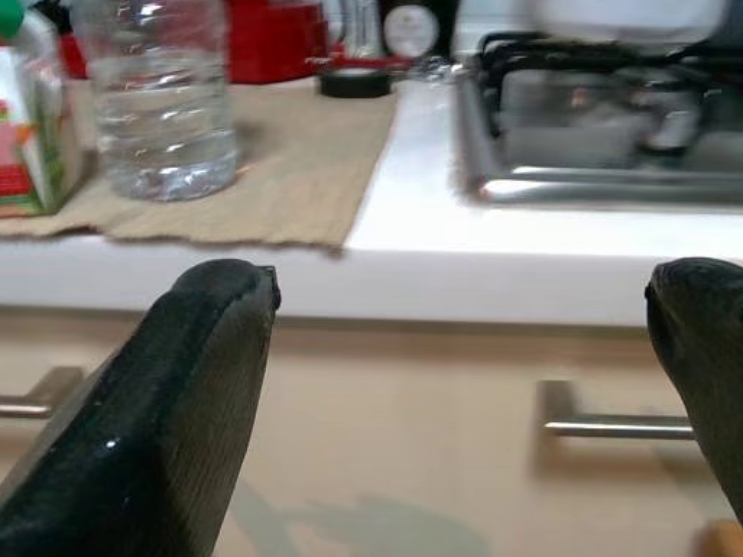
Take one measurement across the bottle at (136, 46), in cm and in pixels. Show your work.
True size ≈ 6.1 cm
Edge pixels: (82, 51), (224, 39)
Size in the image = √((224 - 82)² + (51 - 39)²) = 143 px
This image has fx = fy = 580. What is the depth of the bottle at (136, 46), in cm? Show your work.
Depth = focal length × true size / size in the image = 580 × 6.1 / 143 = 24.7 cm
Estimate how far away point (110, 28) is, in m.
0.245
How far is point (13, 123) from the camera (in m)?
0.242
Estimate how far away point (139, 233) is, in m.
0.251
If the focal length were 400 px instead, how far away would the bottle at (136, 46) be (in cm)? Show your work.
Depth = focal length × true size / size in the image = 400 × 6.1 / 143 = 17.1 cm
